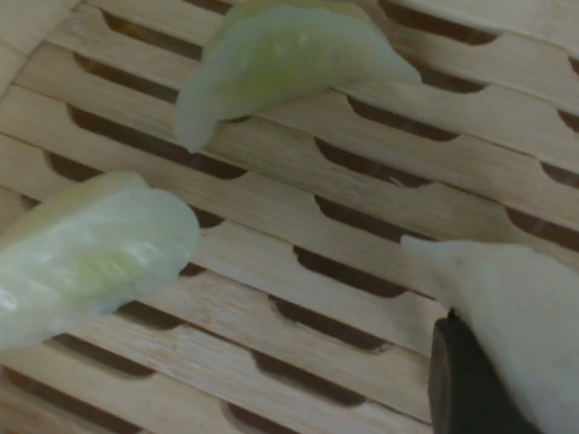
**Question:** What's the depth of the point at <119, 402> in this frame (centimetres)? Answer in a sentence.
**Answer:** In this image, the depth of the point at <119, 402> is roughly 14.4 centimeters.

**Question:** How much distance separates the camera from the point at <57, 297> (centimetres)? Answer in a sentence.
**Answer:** The camera is separated from the point at <57, 297> by 13.3 centimeters.

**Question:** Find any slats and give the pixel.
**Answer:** <316, 181>

